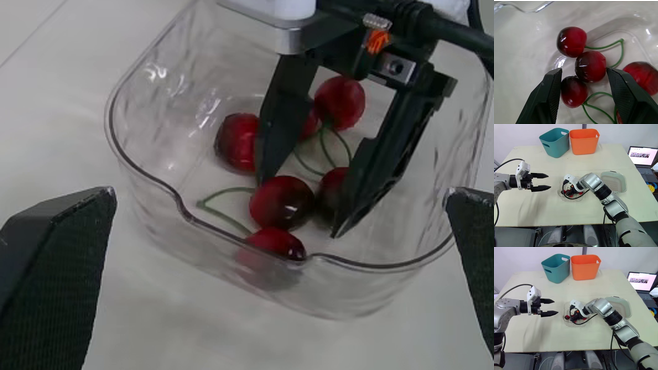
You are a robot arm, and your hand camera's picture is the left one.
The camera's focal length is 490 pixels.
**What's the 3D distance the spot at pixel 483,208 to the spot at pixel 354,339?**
approx 15.5 centimeters

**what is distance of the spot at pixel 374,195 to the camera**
The depth is 21.3 centimeters.

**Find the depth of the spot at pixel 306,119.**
Roughly 26.0 centimeters.

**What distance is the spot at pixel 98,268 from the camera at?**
Its depth is about 9.0 centimeters.

